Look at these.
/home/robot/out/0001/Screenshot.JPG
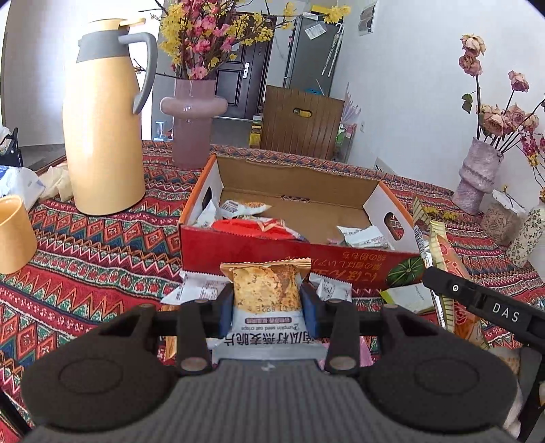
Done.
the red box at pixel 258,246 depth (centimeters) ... 26.5
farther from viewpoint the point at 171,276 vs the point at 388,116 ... point at 388,116
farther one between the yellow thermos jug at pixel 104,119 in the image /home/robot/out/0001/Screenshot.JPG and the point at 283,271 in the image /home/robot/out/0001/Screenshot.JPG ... yellow thermos jug at pixel 104,119 in the image /home/robot/out/0001/Screenshot.JPG
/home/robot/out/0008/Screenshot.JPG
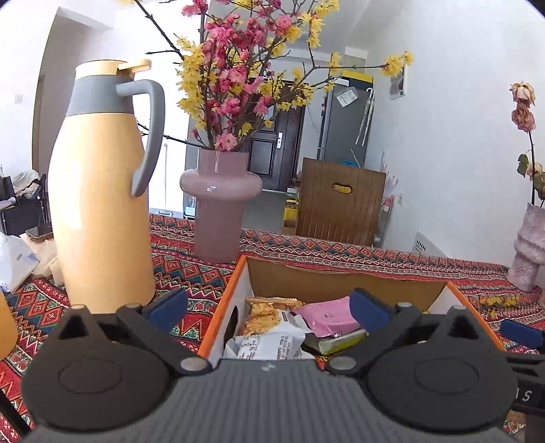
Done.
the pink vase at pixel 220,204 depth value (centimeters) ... 42.7
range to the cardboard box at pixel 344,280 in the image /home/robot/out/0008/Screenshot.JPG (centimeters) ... 34.0
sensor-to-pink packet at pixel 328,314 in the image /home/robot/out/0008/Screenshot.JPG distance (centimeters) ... 28.4
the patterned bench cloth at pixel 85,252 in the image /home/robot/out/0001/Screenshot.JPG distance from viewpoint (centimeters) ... 28.1
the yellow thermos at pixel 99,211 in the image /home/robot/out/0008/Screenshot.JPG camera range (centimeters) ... 22.5
